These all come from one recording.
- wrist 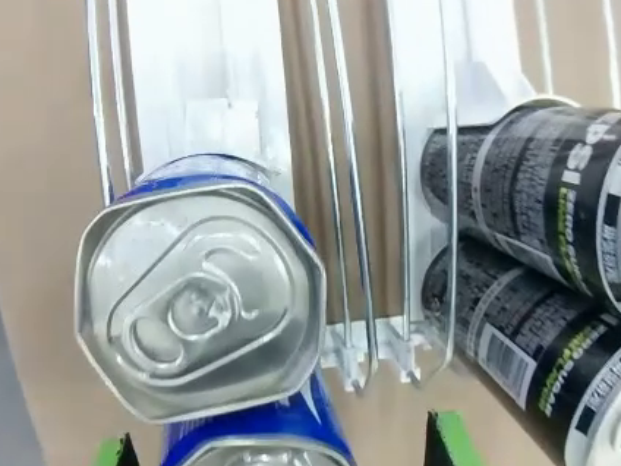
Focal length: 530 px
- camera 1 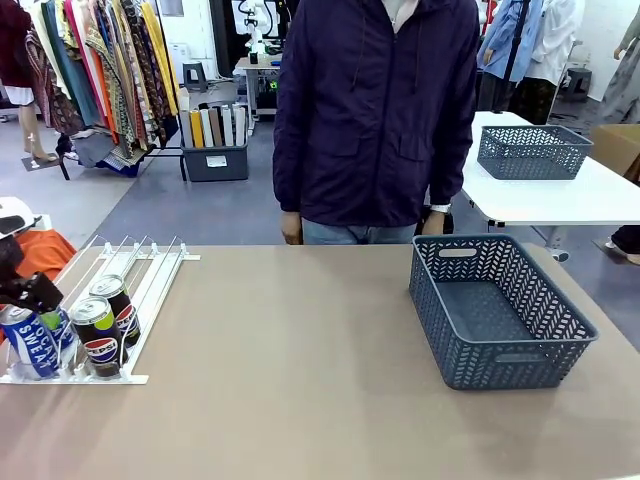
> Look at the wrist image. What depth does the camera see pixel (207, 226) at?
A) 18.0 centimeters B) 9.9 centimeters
B
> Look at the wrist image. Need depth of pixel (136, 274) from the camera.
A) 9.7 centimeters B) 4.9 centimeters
A
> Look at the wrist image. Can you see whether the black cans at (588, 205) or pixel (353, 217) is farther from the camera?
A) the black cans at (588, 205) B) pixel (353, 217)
B
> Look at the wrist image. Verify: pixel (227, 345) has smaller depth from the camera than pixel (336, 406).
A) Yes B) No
A
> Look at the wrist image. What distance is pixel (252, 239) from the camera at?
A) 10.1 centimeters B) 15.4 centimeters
A
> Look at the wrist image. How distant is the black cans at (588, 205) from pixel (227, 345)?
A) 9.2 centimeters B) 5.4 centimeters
A
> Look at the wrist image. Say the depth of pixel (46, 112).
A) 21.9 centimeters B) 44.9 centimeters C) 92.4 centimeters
A
